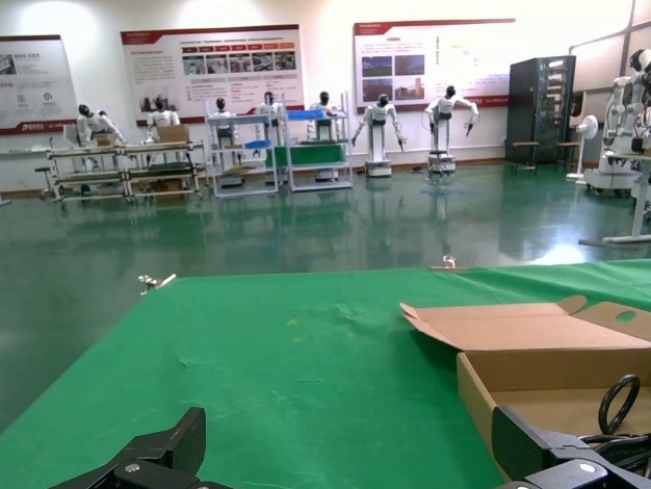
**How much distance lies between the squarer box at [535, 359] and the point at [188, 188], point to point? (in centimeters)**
Looks like 543.3 cm.

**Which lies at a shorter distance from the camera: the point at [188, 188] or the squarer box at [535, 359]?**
The squarer box at [535, 359] sits closer.

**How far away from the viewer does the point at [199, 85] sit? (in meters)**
Estimated at 5.698 m.

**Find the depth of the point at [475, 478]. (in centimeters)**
Approximately 34.0 cm.

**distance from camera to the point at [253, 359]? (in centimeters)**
Approximately 53.4 cm.

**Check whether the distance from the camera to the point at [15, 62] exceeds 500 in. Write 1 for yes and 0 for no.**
0

